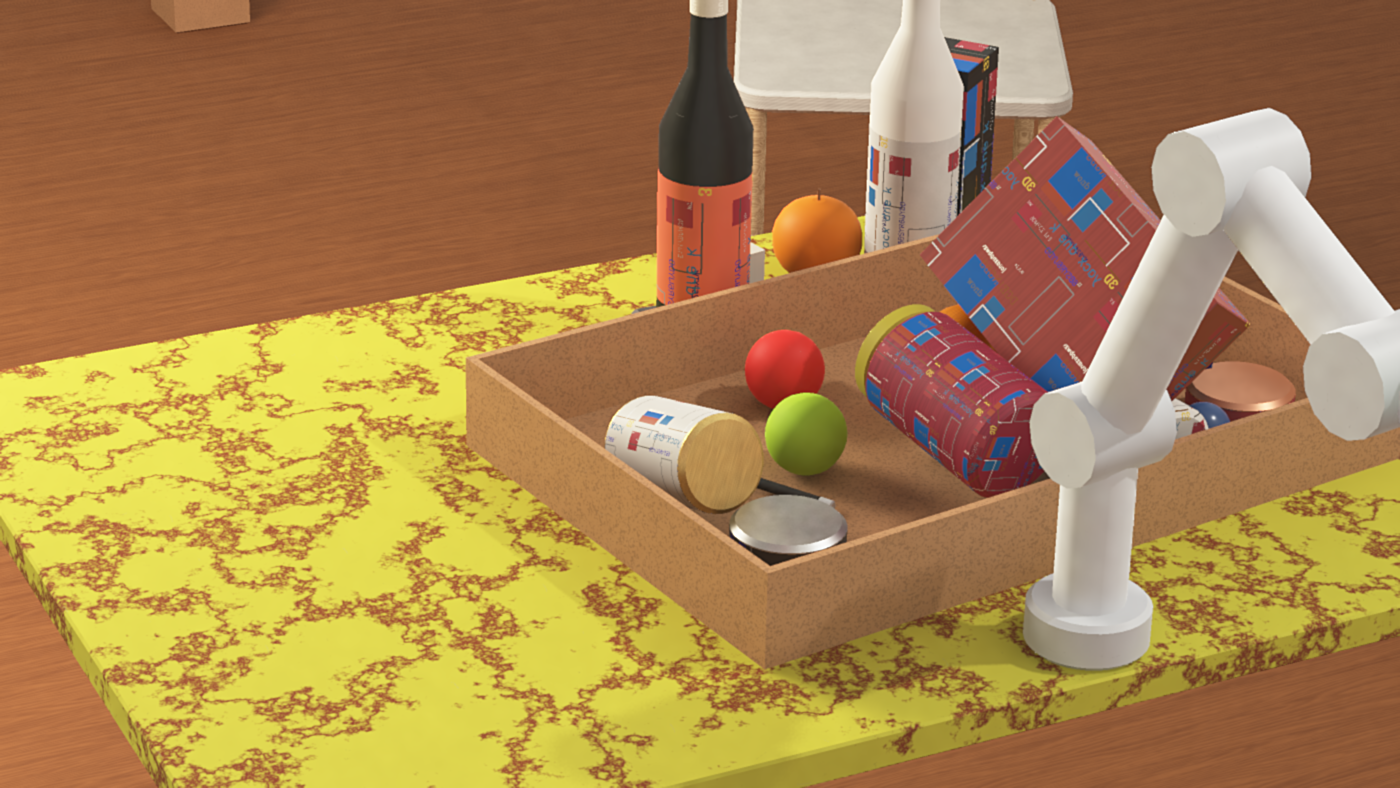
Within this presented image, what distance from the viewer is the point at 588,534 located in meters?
2.47

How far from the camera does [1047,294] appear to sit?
2496 millimetres

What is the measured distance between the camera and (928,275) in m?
2.80

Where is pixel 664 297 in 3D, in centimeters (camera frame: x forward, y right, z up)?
(274.0, -2.9, 7.8)

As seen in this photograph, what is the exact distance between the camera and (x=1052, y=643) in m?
2.31

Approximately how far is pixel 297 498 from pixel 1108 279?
24.50 inches

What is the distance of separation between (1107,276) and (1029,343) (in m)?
0.08

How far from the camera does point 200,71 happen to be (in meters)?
5.67

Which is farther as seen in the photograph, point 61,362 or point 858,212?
point 858,212

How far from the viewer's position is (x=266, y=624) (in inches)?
92.40

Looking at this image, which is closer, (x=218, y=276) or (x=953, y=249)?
(x=953, y=249)

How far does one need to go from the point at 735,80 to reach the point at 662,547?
2.07 metres

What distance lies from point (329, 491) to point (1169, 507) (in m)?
0.62

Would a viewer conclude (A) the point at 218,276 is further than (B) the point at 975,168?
Yes

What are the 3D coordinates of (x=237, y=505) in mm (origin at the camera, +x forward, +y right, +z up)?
(2505, -343, -83)

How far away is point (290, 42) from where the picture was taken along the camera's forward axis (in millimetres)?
5807

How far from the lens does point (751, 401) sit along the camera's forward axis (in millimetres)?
2673
